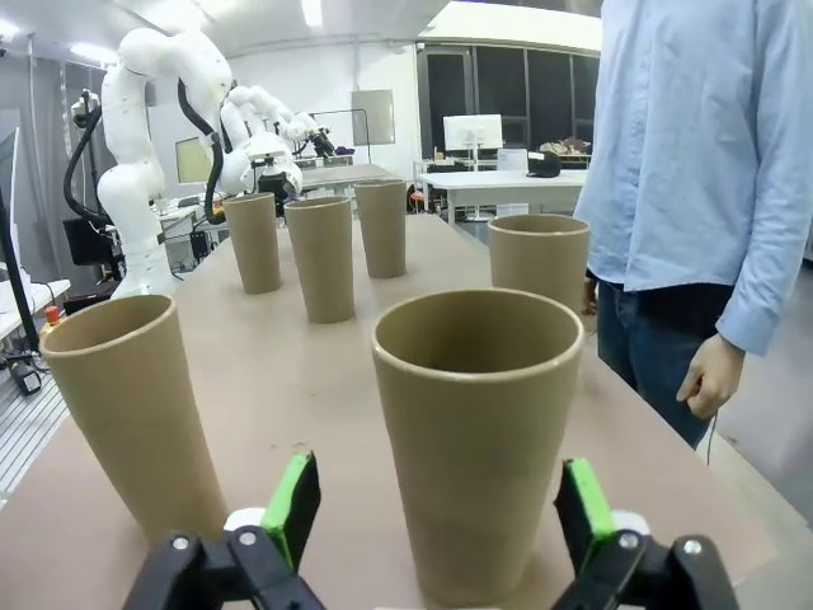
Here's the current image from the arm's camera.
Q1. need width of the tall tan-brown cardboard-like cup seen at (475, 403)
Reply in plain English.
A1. roughly 7.2 cm

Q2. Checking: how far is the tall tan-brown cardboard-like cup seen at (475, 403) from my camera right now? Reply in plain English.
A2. Maybe 15.0 cm.

